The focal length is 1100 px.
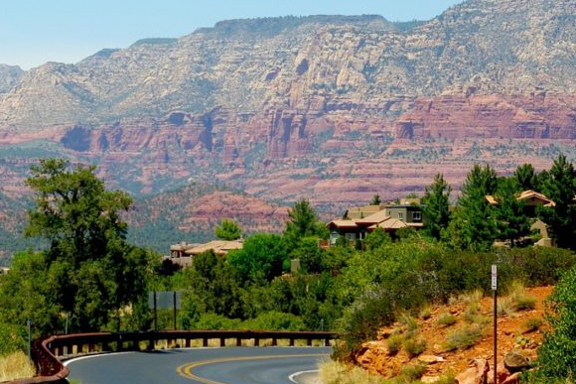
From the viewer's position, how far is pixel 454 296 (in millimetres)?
38751

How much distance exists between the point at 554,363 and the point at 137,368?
776 inches

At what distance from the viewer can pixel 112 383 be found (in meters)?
31.6

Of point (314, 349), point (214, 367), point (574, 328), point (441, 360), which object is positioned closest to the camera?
point (574, 328)

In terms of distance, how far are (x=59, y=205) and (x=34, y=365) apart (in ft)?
139

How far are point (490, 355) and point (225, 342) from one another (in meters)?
41.0

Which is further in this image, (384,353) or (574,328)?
(384,353)

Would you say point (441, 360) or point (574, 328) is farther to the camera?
point (441, 360)

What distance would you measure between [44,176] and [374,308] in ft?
135

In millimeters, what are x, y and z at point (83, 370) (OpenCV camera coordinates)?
(-7267, 6378, 38742)

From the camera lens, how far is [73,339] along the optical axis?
51.3 metres

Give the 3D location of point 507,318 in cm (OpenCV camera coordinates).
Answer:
(677, 391, 3466)

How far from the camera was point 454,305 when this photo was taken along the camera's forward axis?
1499 inches

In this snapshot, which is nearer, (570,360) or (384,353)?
(570,360)

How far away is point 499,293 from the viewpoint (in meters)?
36.9

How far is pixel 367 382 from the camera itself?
36.6 meters

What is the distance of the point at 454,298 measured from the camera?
38.7 meters

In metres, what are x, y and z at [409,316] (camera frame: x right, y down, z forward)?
(4.19, 4.30, 38.48)

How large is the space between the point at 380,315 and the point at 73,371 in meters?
11.1

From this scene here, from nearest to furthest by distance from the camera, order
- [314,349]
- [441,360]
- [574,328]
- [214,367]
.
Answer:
[574,328] → [441,360] → [214,367] → [314,349]

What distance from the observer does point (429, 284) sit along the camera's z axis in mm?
39544

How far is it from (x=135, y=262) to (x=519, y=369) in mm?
48863

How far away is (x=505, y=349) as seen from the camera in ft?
106
